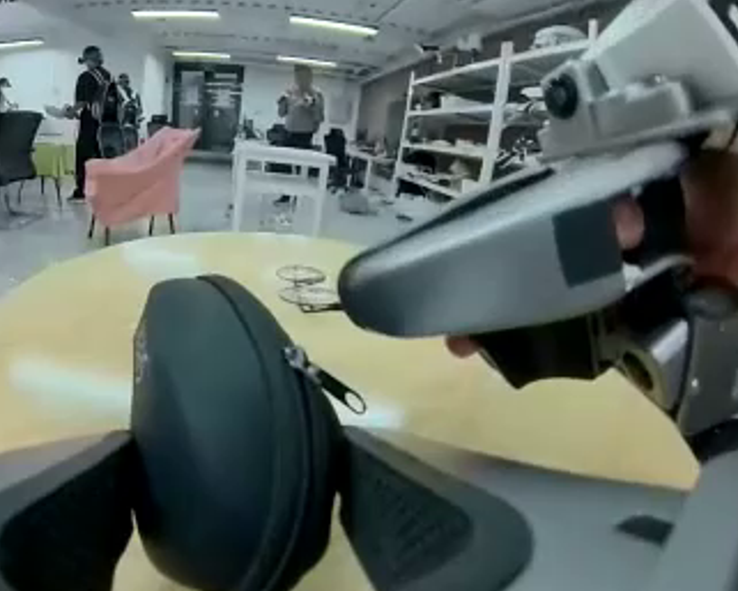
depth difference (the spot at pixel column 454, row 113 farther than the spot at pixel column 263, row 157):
1.9 m
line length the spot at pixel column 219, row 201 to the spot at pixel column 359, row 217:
1.8 m
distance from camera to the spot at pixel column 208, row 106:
4.7 m
